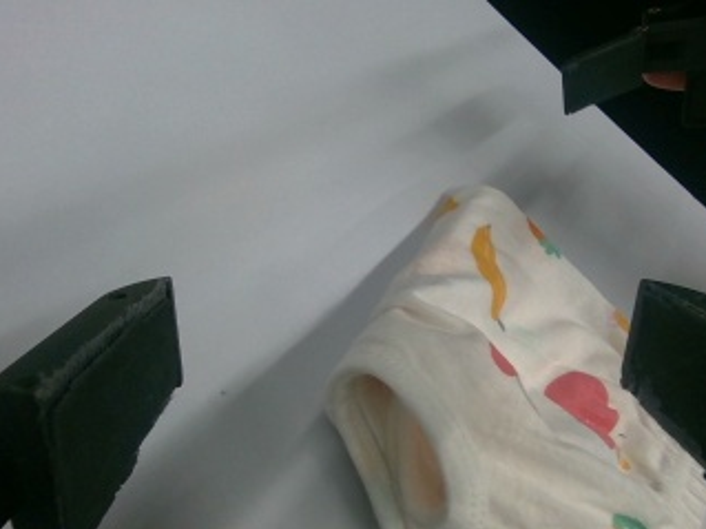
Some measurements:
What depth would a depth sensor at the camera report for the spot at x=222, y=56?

approx. 21.4 cm

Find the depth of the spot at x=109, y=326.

approx. 7.0 cm

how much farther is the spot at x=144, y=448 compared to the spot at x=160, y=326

approx. 4.1 cm

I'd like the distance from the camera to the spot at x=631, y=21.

approx. 42.6 cm

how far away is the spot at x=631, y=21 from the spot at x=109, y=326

approx. 51.0 cm

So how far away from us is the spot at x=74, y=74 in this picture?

approx. 17.3 cm

